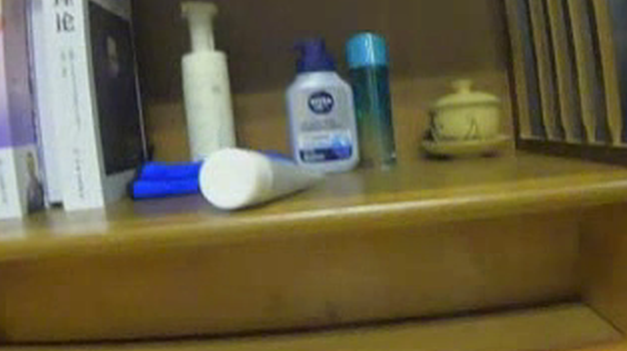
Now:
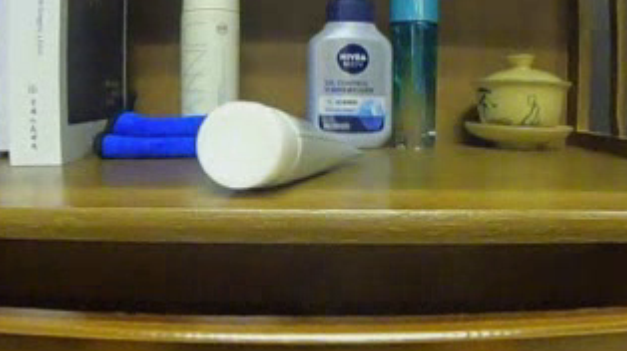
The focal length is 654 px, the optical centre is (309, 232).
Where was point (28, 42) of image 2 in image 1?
[67, 116]
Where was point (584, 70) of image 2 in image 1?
[520, 86]
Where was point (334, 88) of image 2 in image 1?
[309, 127]
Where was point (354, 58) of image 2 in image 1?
[322, 102]
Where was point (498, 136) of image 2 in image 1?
[449, 151]
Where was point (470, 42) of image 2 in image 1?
[420, 75]
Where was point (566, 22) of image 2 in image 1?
[502, 47]
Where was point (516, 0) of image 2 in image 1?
[458, 33]
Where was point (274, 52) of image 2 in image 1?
[259, 101]
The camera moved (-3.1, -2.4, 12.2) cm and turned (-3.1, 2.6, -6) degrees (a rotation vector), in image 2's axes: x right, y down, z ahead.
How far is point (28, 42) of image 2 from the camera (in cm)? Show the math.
Same point in image 1: (67, 116)
Lens distortion: too large to triangulate
Depth ≈ 35.4 cm
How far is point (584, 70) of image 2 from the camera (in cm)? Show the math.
Same point in image 1: (520, 86)
Lens distortion: too large to triangulate
Depth ≈ 53.2 cm
